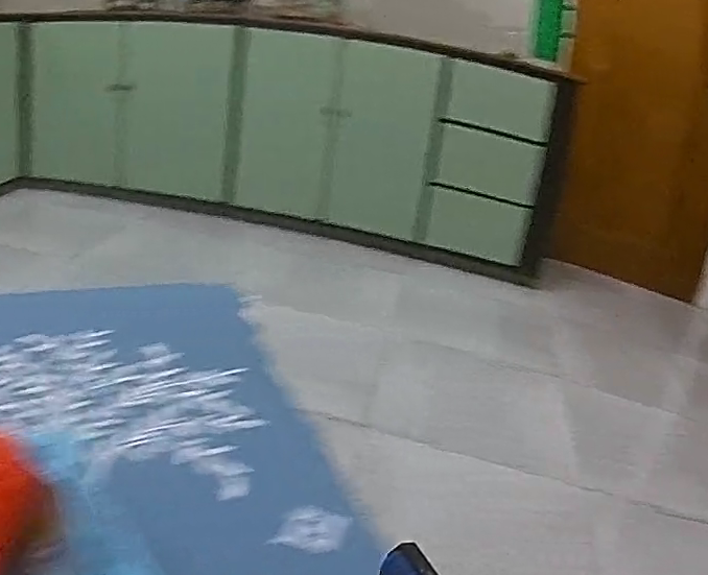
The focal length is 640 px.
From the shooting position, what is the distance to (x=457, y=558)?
969mm

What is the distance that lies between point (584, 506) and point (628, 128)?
1877 mm

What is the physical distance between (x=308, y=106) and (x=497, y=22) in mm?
946

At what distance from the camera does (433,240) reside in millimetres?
2278

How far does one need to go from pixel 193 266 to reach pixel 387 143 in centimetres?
81.0

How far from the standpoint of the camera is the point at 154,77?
221.6cm

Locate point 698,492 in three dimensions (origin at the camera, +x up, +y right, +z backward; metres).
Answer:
(-0.419, 0.838, -1.291)

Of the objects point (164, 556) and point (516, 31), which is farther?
point (516, 31)

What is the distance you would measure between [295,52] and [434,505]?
161.1 centimetres

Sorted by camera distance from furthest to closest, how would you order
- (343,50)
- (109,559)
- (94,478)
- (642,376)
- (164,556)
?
(343,50), (642,376), (94,478), (164,556), (109,559)

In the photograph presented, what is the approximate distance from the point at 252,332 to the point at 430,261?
6.218ft

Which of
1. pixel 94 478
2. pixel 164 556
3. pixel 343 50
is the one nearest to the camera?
pixel 164 556

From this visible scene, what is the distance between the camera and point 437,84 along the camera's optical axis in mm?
2091

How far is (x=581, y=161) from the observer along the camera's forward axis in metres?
2.584

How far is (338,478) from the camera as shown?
1.043ft

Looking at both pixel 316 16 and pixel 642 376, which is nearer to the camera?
pixel 642 376

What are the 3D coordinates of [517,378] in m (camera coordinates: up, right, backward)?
(-0.217, 0.429, -1.610)

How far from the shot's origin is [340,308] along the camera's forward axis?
1.779m

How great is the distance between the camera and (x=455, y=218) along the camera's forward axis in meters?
2.241

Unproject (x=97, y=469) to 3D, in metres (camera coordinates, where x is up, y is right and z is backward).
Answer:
(-0.088, -0.122, -0.283)

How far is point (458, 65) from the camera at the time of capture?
2058 millimetres

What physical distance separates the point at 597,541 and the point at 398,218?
4.636 feet
